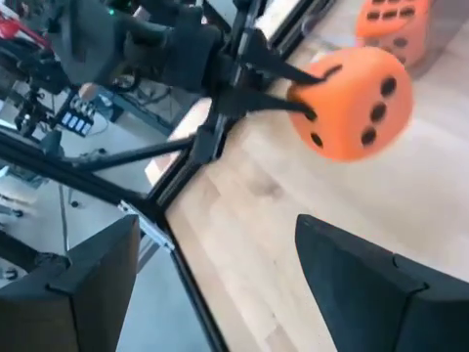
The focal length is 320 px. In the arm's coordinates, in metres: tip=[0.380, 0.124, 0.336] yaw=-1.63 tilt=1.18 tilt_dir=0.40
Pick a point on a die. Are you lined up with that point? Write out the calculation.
Die: at (357, 117)
Where the gripper would land if lowered straight down: (467, 338)
Error right in the picture ~ 0.020 m (measured in the arm's xy plane; from this camera angle, the point appears left of the landing spot)
Error up in the picture ~ 0.153 m
Picture right, in the arm's axes = (cos(yaw), sin(yaw)) = (cos(-1.63), sin(-1.63)) = (-0.059, -0.998)
Picture up, in the arm's axes = (-sin(yaw), cos(yaw)) = (0.998, -0.059)
Move = error right * picture right + error up * picture up = 0.020 * (-0.059, -0.998) + 0.153 * (0.998, -0.059) = (0.152, -0.029) m
Target = tip + move = (0.380, 0.124) + (0.152, -0.029) = (0.532, 0.095) m
Distance to move = sqrt(0.152**2 + (-0.029)**2) = 0.155 m
Lined up (within 0.02 m)? 0.155 >= 0.02, so no
